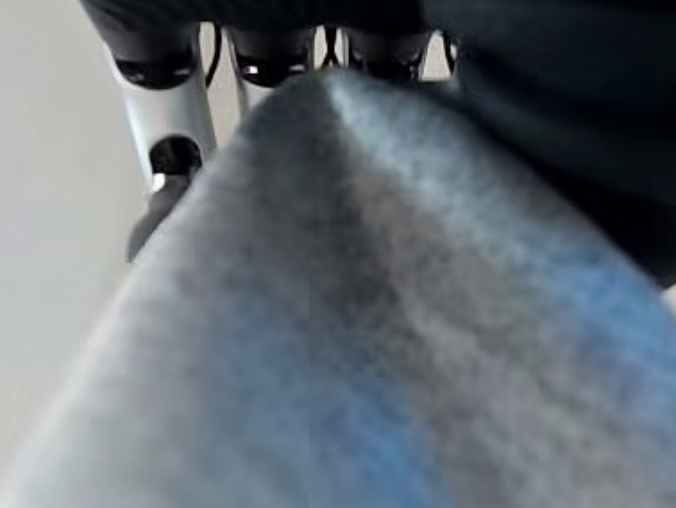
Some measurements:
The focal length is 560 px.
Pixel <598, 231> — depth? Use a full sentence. From where the picture was taken, pixel <598, 231> is about 7.5 cm away.
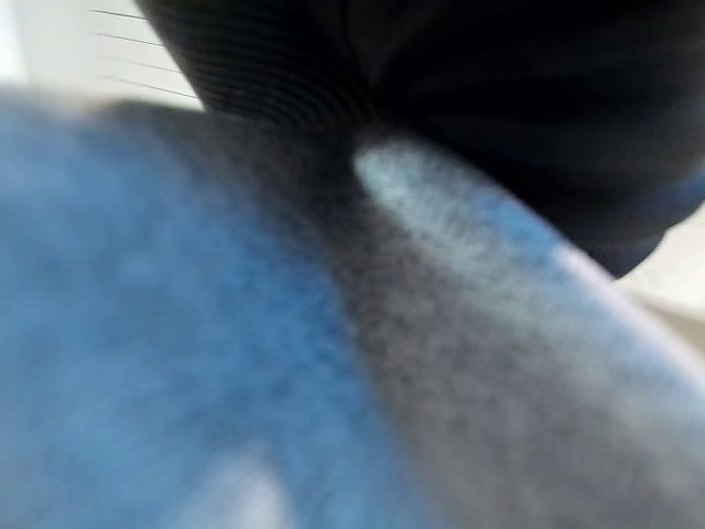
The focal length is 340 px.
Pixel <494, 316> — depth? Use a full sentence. From where the picture was taken, pixel <494, 316> is about 6.3 cm away.
